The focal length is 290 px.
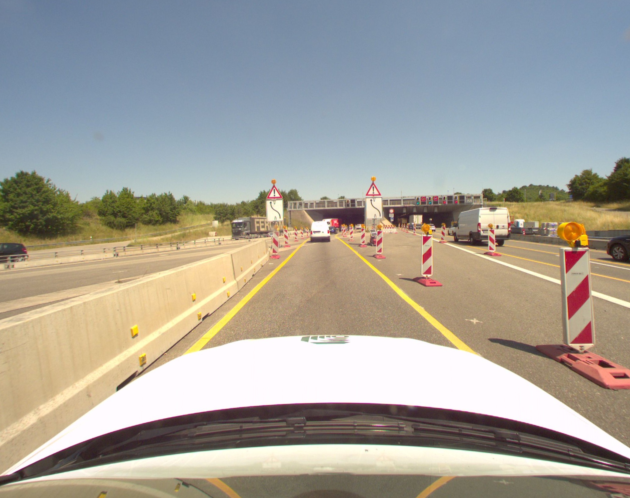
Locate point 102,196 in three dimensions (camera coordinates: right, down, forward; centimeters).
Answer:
(-4140, -1027, 5771)

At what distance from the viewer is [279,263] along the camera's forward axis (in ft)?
39.3

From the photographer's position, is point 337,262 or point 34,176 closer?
point 337,262

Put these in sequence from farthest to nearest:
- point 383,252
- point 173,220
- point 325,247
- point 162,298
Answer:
point 173,220
point 325,247
point 383,252
point 162,298

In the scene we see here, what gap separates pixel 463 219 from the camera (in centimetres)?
2240

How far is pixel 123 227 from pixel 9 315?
6045cm

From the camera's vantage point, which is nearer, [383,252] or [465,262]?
[465,262]

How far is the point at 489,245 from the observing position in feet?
46.0

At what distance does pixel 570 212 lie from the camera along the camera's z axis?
166 ft

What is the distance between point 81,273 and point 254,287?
9.86m

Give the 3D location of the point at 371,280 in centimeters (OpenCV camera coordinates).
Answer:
(160, 84, 830)

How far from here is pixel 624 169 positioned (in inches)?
2444

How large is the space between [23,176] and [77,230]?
35.1 ft

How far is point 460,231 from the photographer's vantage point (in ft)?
75.5

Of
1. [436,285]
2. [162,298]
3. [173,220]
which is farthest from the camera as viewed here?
[173,220]

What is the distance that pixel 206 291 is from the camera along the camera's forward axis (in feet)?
17.4

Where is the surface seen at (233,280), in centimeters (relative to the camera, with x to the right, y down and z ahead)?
(-186, 71, 687)

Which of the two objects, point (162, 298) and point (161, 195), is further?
point (161, 195)

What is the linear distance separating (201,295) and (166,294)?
1115 mm

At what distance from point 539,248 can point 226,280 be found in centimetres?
1976

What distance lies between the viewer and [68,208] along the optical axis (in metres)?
50.0

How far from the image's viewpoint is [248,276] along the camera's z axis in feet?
27.4

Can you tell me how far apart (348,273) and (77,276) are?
33.0 feet
